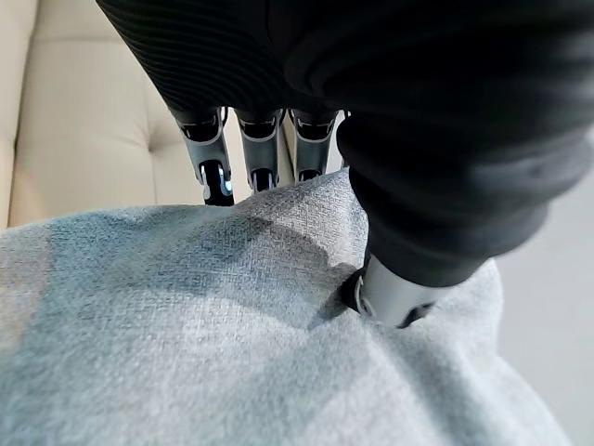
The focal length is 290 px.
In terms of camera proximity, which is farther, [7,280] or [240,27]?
[7,280]

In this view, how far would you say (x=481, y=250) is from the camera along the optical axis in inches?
2.41

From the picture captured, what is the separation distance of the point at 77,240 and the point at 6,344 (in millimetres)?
37

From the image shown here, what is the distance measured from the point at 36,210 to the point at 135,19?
19.12 inches

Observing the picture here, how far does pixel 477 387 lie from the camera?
0.375ft

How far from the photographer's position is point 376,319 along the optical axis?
98 millimetres

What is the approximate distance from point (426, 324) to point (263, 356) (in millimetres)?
68

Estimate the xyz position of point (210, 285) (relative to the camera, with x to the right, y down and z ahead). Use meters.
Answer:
(-0.031, 0.015, 0.096)

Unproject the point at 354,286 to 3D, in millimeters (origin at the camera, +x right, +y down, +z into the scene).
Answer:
(19, 18, 111)

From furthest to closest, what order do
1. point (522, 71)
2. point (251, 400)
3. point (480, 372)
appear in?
point (480, 372), point (251, 400), point (522, 71)

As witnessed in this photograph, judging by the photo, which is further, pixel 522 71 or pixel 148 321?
pixel 148 321

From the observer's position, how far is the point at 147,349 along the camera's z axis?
3.53 inches

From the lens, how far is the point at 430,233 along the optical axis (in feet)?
0.20

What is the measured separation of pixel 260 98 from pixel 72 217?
7.7cm

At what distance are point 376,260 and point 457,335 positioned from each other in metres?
0.07

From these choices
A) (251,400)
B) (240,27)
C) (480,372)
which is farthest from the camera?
(480,372)

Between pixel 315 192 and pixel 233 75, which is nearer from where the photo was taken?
pixel 233 75

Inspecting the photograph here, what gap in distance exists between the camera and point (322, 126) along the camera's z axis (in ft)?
0.44

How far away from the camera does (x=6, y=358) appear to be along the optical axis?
0.09 m

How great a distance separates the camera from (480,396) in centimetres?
11.3

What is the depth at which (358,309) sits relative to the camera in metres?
0.11

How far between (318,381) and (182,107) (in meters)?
0.11

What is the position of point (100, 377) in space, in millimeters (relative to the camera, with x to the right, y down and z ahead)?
(-59, 40, 85)
